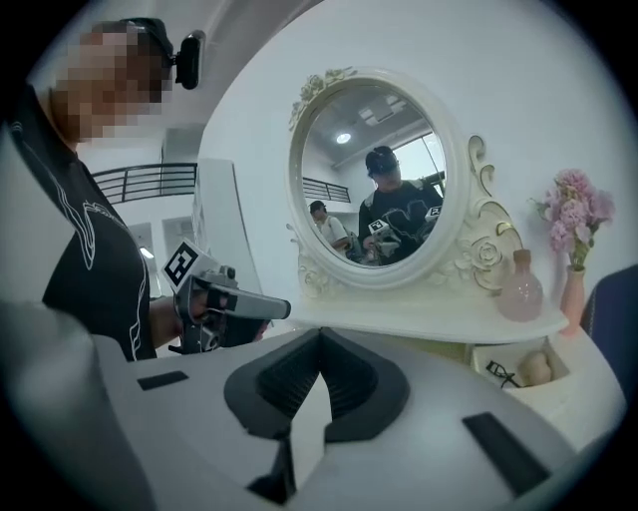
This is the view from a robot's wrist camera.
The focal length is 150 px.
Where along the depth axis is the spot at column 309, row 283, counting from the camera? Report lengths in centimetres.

55.8 centimetres.

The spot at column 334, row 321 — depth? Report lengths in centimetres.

37.6 centimetres.

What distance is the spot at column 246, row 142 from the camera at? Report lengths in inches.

30.2 inches.

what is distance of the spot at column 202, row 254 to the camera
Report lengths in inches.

6.8 inches.

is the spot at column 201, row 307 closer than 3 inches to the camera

Nope.

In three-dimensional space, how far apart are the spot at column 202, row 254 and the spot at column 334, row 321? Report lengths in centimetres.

33.1 centimetres.

